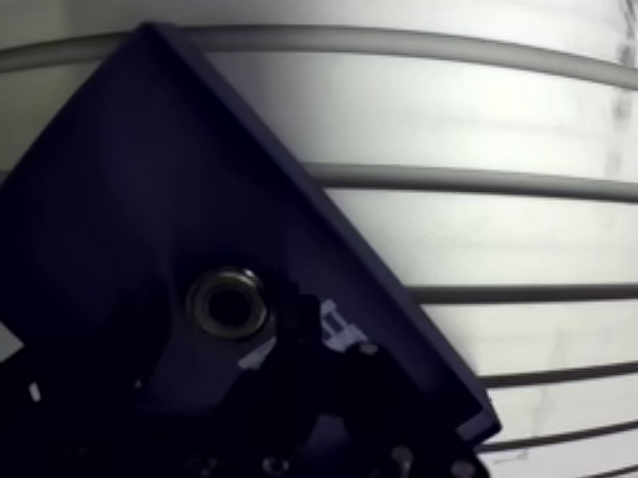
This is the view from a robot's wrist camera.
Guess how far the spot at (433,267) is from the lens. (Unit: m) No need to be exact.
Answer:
0.19
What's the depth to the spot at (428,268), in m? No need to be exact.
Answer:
0.20
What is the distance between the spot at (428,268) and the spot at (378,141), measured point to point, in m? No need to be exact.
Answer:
0.06
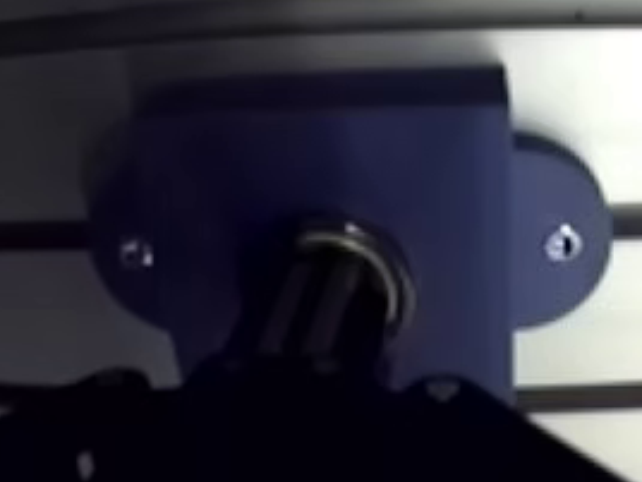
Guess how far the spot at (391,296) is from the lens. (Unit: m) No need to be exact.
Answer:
0.18
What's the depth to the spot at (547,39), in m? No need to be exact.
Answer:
0.18
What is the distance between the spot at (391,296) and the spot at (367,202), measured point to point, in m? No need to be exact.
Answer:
0.02
